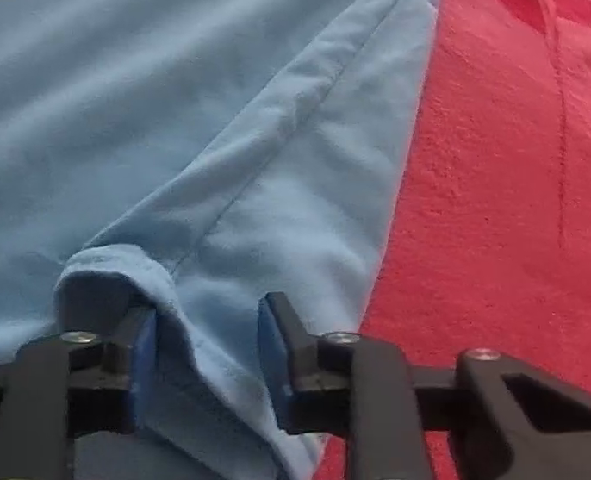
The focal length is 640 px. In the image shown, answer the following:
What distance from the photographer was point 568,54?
1.098ft

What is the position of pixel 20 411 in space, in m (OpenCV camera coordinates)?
(-0.032, 0.021, 0.071)

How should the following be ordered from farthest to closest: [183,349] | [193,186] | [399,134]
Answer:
[399,134]
[193,186]
[183,349]

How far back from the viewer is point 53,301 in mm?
154

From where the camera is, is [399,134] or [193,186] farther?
[399,134]

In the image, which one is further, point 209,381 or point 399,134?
point 399,134

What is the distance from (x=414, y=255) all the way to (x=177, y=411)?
11.2 centimetres

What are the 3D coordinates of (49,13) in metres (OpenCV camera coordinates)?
(-0.080, -0.074, 0.191)

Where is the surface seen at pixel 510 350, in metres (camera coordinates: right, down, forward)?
(0.080, 0.042, 0.228)

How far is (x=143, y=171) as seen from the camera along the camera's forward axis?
7.29 inches

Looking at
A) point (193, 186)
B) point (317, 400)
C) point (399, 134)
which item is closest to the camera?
point (317, 400)

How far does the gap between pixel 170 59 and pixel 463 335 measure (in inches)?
5.45

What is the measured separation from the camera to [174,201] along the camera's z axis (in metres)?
0.180

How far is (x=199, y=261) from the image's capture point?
0.181 meters

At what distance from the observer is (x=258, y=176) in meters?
0.201

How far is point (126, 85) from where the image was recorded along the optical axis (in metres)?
0.194

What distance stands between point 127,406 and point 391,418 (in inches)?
1.42

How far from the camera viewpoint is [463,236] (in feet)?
0.780

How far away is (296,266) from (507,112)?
14.7 centimetres

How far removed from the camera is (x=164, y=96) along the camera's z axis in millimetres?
198

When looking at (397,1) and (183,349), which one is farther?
(397,1)

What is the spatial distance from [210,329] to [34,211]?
0.192 feet

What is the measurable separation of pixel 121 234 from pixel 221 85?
2.67 inches
